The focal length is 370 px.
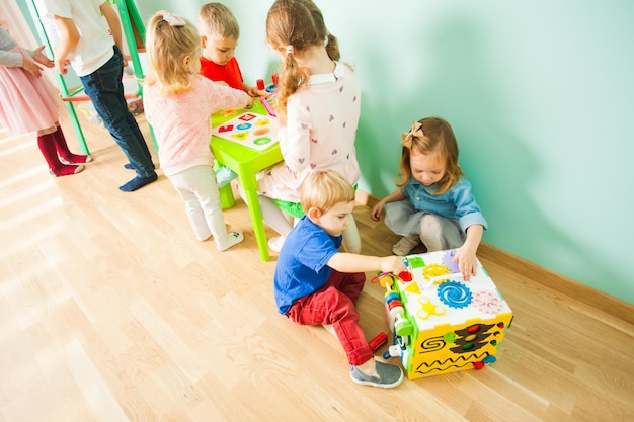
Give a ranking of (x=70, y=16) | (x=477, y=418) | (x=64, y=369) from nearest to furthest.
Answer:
(x=477, y=418) → (x=64, y=369) → (x=70, y=16)

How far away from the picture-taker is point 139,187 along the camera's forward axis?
2033 millimetres

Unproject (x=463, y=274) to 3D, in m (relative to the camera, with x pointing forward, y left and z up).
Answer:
(1.04, -0.41, -0.18)

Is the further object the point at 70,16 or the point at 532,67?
the point at 70,16

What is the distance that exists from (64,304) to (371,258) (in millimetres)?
1210

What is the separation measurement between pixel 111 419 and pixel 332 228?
85 centimetres

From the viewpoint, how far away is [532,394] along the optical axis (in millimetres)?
1042

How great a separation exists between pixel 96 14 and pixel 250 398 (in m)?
1.75

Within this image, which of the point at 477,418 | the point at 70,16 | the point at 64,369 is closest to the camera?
the point at 477,418

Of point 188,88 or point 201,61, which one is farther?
point 201,61

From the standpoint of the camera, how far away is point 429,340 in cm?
97

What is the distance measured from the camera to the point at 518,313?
4.12ft

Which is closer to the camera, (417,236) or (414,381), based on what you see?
(414,381)

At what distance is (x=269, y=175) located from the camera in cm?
135

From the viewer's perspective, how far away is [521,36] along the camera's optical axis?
99 cm

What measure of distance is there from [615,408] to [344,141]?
1066 millimetres

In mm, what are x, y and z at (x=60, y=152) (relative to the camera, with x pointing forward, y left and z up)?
(2244, 1548, 354)

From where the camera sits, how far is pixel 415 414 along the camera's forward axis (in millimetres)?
1025

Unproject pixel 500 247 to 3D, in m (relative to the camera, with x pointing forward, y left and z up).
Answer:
(1.39, -0.69, -0.14)

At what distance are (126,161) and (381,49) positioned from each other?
68.3 inches

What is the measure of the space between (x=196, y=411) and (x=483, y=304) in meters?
0.86

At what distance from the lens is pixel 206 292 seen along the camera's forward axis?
1.42 metres

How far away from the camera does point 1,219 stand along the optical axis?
6.20ft
